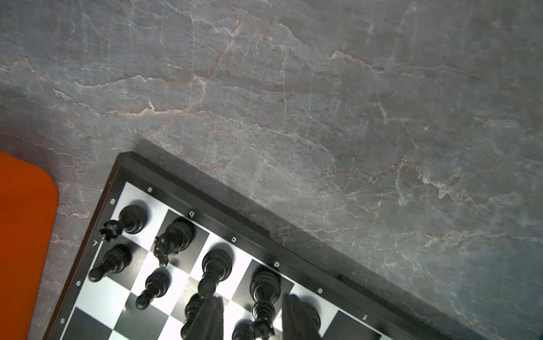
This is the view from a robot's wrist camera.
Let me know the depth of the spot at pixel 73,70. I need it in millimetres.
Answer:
Around 160 mm
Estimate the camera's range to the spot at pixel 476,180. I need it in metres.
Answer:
Around 0.165 m
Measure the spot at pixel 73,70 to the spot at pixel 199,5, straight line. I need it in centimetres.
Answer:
Around 10.1 cm
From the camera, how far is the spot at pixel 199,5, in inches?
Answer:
Around 6.1 in
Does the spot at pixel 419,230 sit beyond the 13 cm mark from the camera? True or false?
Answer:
True
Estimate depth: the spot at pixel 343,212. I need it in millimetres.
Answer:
Around 167 mm
